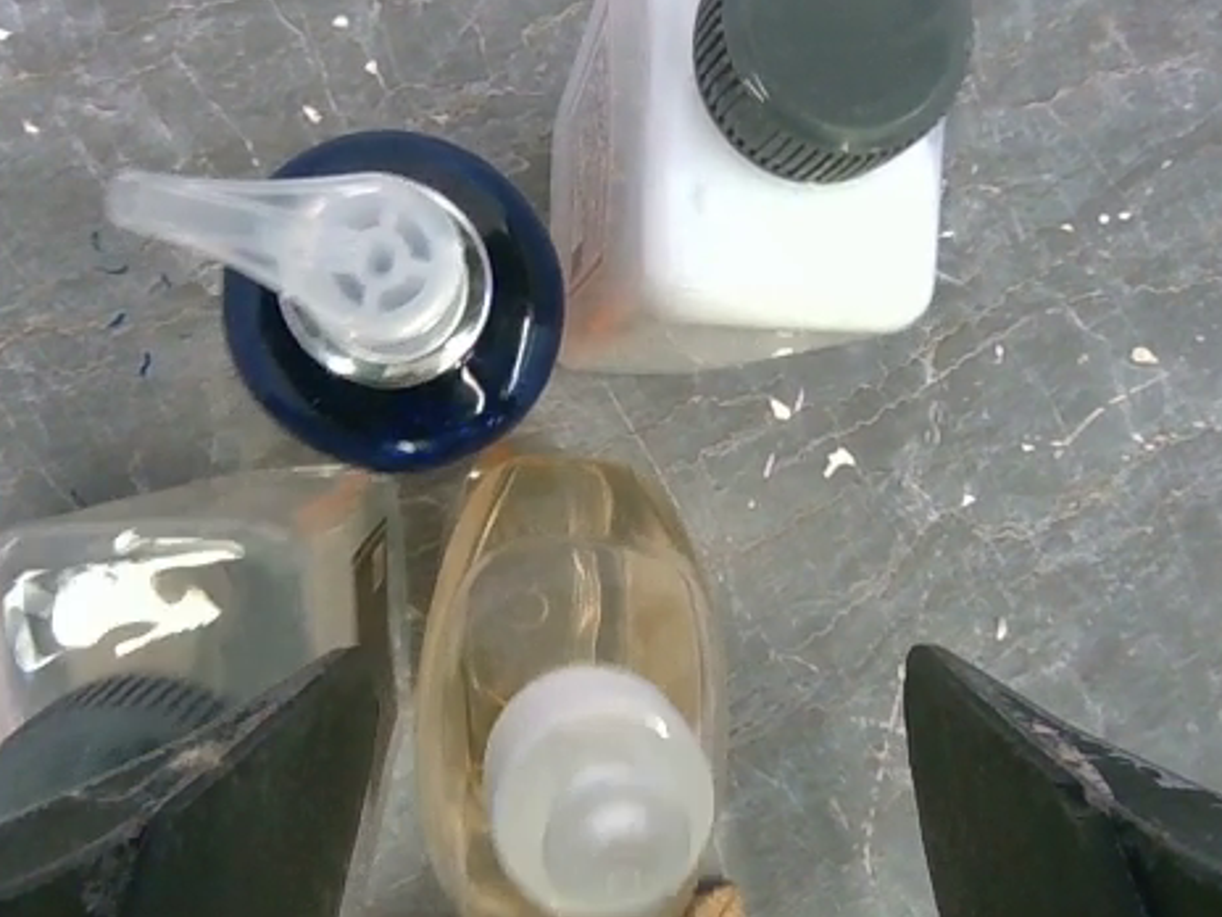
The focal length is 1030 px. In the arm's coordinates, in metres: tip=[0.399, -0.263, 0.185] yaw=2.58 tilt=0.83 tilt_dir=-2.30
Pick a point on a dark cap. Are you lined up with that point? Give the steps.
Dark cap: pixel (836, 25)
Spot straight below the gripper: (634, 668)
Offset right in the image ≈ 0.024 m
Offset up in the image ≈ 0.085 m
Image right, in the arm's axes = (cos(yaw), sin(yaw)) = (cos(2.58), sin(2.58)) = (-0.846, 0.533)
Image up, in the arm's axes = (-sin(yaw), cos(yaw)) = (-0.533, -0.846)
Move = offset right × image right + offset up × image up = 0.024 × (-0.846, 0.533) + 0.085 × (-0.533, -0.846) = (-0.066, -0.059) m
Goal = tip + move = (0.399, -0.263) + (-0.066, -0.059) = (0.333, -0.322) m
Length of the move = √((-0.066)² + (-0.059)²) = 0.089 m
Lined up (within 0.02 m)? 0.089 ≥ 0.02, so no
